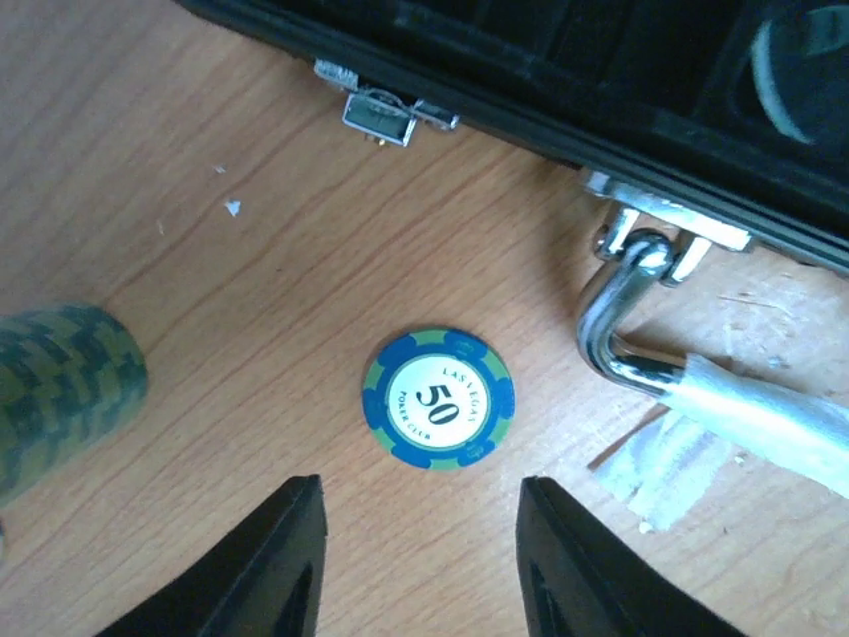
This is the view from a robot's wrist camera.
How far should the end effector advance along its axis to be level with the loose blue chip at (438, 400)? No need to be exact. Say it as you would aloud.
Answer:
four centimetres
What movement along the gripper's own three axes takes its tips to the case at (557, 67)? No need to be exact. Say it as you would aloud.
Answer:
right by two centimetres, up by seven centimetres, forward by two centimetres
